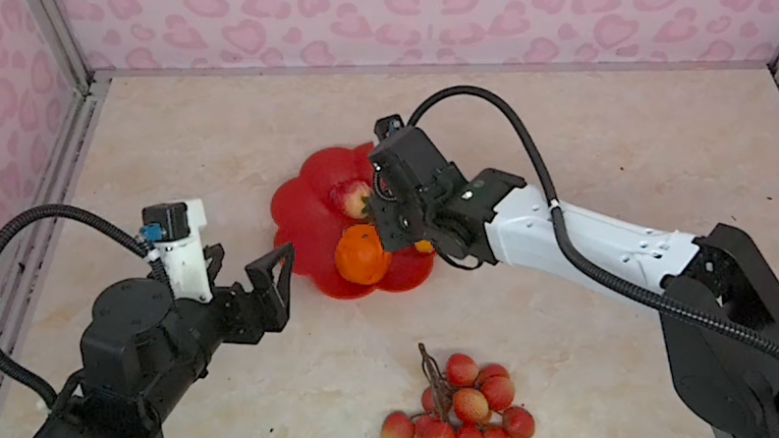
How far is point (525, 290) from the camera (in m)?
0.977
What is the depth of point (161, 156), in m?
1.127
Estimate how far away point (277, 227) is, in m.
0.991
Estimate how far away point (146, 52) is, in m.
1.242
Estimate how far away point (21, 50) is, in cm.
110.5
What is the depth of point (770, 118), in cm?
118.5
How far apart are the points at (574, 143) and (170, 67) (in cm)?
68.6
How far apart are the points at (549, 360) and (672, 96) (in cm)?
51.9
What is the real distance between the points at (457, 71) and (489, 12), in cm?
11.6
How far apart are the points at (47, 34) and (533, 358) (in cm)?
89.2
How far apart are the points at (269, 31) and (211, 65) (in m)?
0.131
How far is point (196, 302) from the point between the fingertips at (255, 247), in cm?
11.2
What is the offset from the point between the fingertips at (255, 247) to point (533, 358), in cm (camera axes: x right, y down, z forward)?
31.5, 16.5, 16.9
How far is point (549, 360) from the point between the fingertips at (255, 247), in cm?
40.9
